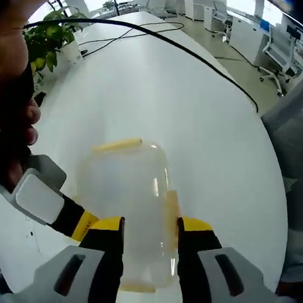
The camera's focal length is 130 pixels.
Report the depth value at the white table at 204,125.
~22.8 centimetres

Report the depth value at the spot at pixel 65,132.
~26.3 centimetres

Report the depth value at the spot at pixel 148,108.
~25.6 centimetres

Report the depth value at the spot at pixel 180,132.
~22.8 centimetres

Report the depth value at the spot at pixel 75,147.
~24.3 centimetres

